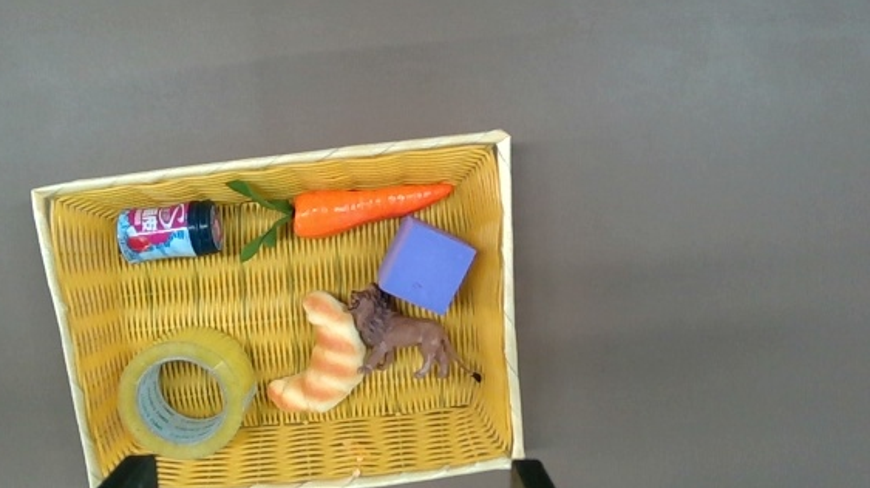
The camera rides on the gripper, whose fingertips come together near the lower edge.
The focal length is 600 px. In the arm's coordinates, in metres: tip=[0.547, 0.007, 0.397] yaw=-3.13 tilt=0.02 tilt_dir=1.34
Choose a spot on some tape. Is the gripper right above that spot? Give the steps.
Tape: pixel (170, 434)
Going straight down, the gripper lands at: (365, 261)
Error right in the image ≈ -0.179 m
Error up in the image ≈ -0.150 m
Image right, in the arm's axes = (cos(yaw), sin(yaw)) = (cos(-3.13), sin(-3.13)) = (-1.000, -0.012)
Image up, in the arm's axes = (-sin(yaw), cos(yaw)) = (0.012, -1.000)
Move = error right * image right + error up * image up = -0.179 * (-1.000, -0.012) + (-0.150) * (0.012, -1.000) = (0.177, 0.152) m
Target = tip + move = (0.547, 0.007) + (0.177, 0.152) = (0.724, 0.159) m
Length of the move = sqrt(0.177^2 + 0.152^2) = 0.233 m
Lined up (within 0.02 m)? 0.233 >= 0.02, so no
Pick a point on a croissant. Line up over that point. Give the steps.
Croissant: pixel (333, 376)
Going straight down, the gripper lands at: (365, 261)
Error right in the image ≈ -0.030 m
Error up in the image ≈ -0.097 m
Image right, in the arm's axes = (cos(yaw), sin(yaw)) = (cos(-3.13), sin(-3.13)) = (-1.000, -0.012)
Image up, in the arm's axes = (-sin(yaw), cos(yaw)) = (0.012, -1.000)
Move = error right * image right + error up * image up = -0.030 * (-1.000, -0.012) + (-0.097) * (0.012, -1.000) = (0.029, 0.097) m
Target = tip + move = (0.547, 0.007) + (0.029, 0.097) = (0.576, 0.104) m
Length of the move = sqrt(0.029^2 + 0.097^2) = 0.101 m
Lined up before moving (within 0.02 m)? 0.101 >= 0.02, so no
